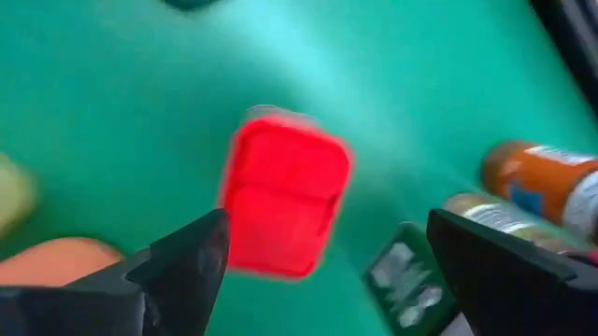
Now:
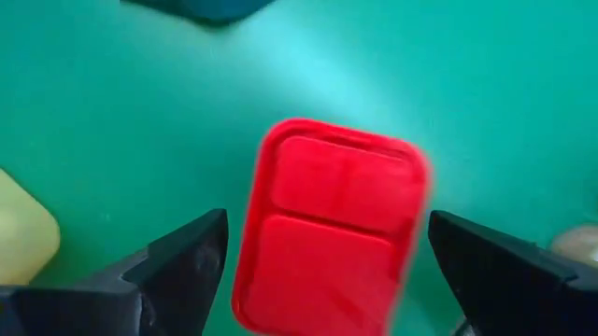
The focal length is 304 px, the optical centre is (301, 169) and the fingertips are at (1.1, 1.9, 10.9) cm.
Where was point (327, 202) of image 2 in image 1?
[282, 178]
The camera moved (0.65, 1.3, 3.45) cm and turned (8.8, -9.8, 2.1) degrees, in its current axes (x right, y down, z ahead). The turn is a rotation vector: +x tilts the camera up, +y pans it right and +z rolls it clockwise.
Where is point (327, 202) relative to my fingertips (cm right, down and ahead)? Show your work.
Same point in image 1: (282, 178)
Lens distortion: small
With the camera's turn undone = (282, 178) rotated by (-8.8, 9.8, -2.1) degrees = (336, 225)
Parallax in y = 225 - 202 = 23 px
Pixels from centre = 225 - 169 = 56 px
Depth = (focal length × move down - pixels from centre × move ahead) / parallax = (304 × 1.3 - 56 × 3.45) / 23 = (395.2 - 193.2) / 23 = 202 / 23 = 8.8 cm
Right of the camera = (x - centre x) × depth / focal length = (327 - 301) × 8.8 / 304 = 0.8 cm
Down from the camera = (y - centre y) × depth / focal length = (202 - 169) × 8.8 / 304 = 1.0 cm
Offset = (right, down, depth) - fingertips = (0.8, 1.0, 8.8) - (1.1, 1.9, 10.9) = (-0.3, -0.9, -2.1) cm
Between the fingers? maybe
